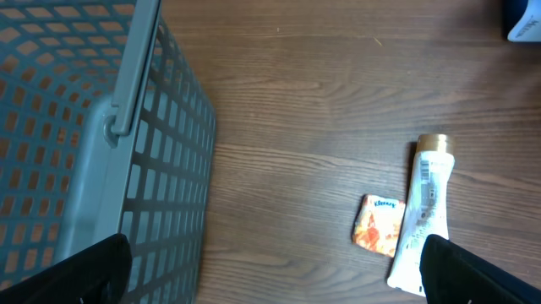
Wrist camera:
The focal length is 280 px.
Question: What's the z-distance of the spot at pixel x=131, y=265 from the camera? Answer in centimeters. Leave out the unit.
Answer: 8.7

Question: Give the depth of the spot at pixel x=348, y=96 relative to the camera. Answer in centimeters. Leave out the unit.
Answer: 44.6

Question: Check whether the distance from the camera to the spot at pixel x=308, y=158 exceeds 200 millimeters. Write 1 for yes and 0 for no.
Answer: 1

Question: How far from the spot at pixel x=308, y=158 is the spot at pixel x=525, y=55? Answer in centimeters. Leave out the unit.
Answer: 36.8

